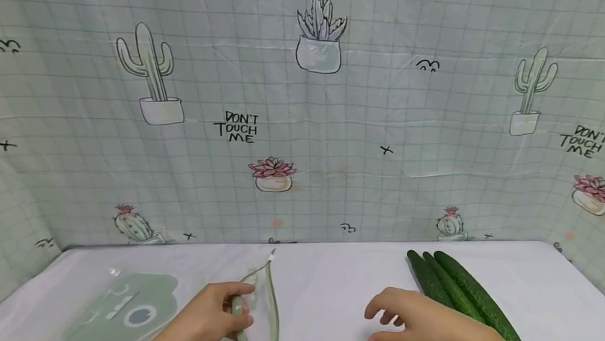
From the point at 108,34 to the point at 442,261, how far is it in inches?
26.72

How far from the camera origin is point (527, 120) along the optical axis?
0.575m

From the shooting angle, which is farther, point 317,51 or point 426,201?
point 426,201

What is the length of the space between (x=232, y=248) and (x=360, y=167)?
31.4 cm

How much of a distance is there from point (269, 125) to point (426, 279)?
40.0 cm

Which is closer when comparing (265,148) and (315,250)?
(265,148)

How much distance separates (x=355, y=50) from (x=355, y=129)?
0.146 m

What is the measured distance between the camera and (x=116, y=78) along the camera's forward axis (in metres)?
0.534

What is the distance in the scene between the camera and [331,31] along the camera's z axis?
51.0 centimetres

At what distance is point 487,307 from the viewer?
1.759 feet

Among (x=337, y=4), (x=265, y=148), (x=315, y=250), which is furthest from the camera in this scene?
(x=315, y=250)

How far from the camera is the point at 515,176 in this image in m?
0.634

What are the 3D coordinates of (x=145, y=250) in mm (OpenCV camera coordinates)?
(-292, 166, 709)

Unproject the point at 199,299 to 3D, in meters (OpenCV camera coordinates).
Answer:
(-0.125, 0.177, 0.461)

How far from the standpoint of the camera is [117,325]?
1.837 ft

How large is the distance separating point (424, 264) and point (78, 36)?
66.5 centimetres

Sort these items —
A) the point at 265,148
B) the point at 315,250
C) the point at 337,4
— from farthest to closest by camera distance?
the point at 315,250
the point at 265,148
the point at 337,4

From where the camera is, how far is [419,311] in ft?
1.341

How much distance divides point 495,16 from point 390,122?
0.234 m

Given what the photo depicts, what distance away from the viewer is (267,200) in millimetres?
677

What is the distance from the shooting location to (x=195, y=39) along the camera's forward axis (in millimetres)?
514

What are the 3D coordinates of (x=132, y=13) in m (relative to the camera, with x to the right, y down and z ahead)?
(-0.227, -0.236, 0.495)
